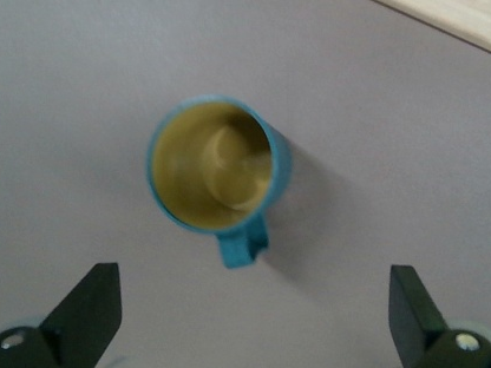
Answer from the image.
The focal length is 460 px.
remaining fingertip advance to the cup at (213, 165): 210 millimeters
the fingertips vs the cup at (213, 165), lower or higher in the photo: lower
